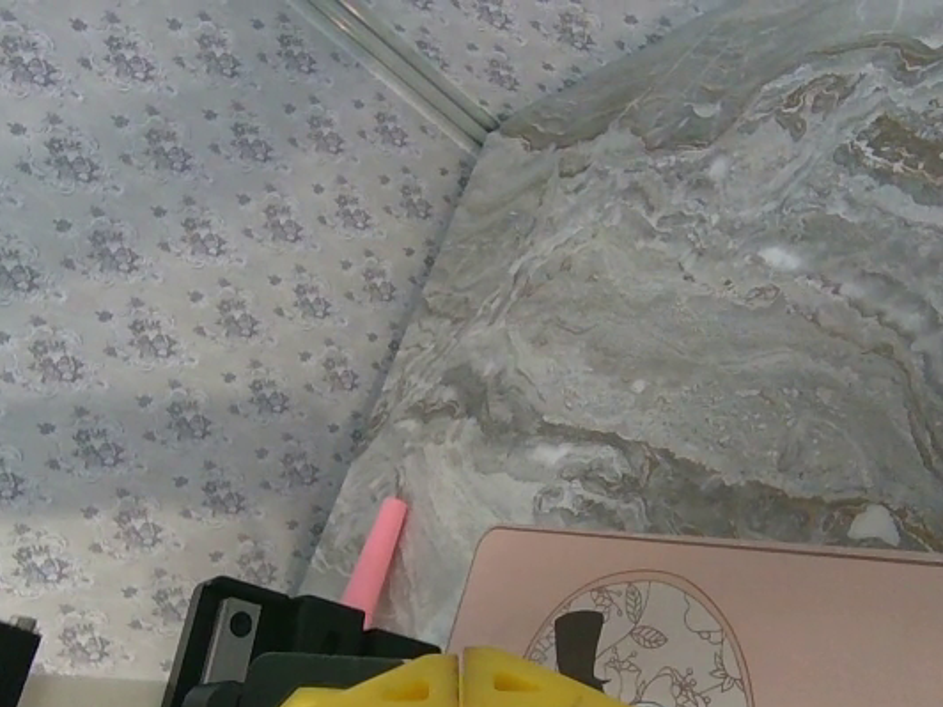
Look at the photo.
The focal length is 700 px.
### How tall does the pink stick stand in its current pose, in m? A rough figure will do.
Roughly 0.03 m.

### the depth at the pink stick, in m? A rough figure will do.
Roughly 0.56 m.

